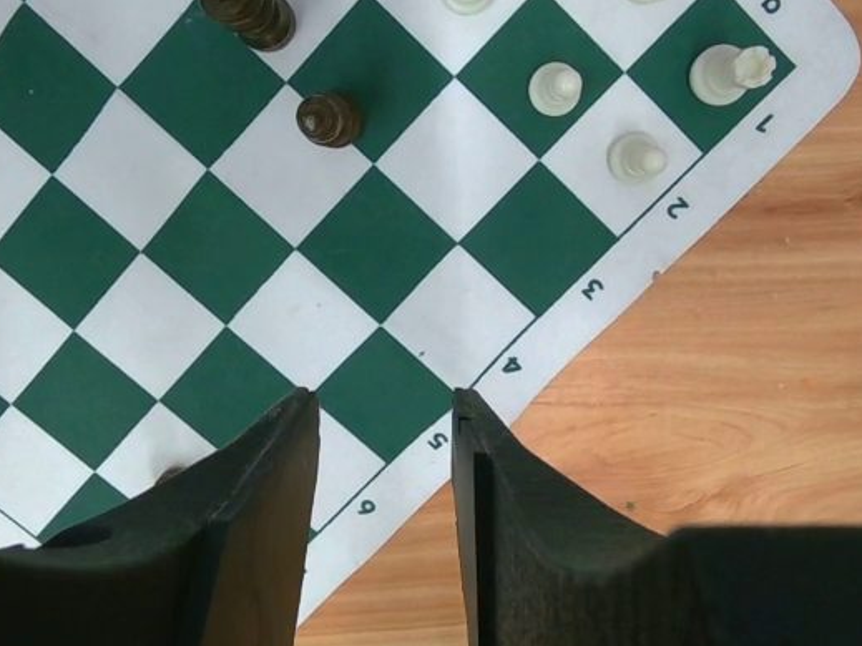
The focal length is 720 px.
Query: How much is the width of the small dark brown pawn near (328, 112)? Report lengths in millimeters.
Result: 14 mm
Query: Which one is closer up, the board or the small dark brown pawn near (328, 112)?
Result: the small dark brown pawn
